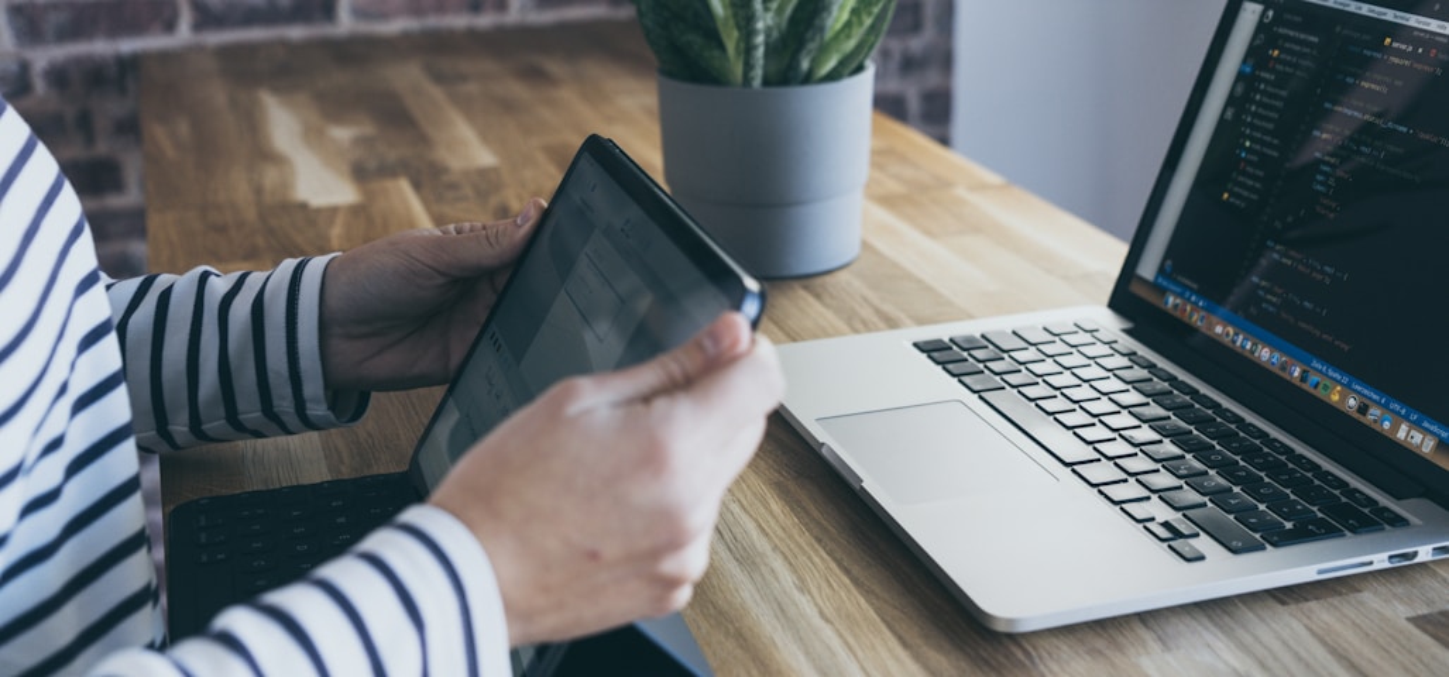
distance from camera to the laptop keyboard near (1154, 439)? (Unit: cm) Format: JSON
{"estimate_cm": 96.8}
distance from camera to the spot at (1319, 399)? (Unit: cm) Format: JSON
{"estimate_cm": 97.1}
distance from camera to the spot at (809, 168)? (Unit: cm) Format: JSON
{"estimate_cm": 123.4}
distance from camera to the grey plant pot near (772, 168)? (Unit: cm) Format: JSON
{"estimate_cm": 122.7}
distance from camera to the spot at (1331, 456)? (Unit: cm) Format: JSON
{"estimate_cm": 95.0}
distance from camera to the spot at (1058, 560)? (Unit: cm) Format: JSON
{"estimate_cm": 87.6}
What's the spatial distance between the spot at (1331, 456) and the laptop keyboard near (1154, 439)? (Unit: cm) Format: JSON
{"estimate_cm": 8.1}
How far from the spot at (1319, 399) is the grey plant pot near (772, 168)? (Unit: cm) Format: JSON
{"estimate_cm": 38.4}
